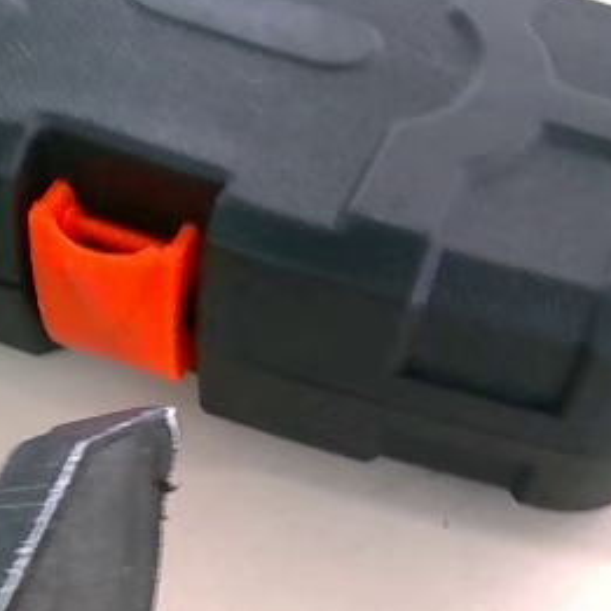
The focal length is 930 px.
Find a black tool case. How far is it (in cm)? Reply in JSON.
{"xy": [467, 183], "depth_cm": 17.6}
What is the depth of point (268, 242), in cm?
16.1
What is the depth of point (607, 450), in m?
0.18
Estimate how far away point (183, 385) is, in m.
0.21
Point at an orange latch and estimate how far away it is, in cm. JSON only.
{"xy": [113, 286], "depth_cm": 16.8}
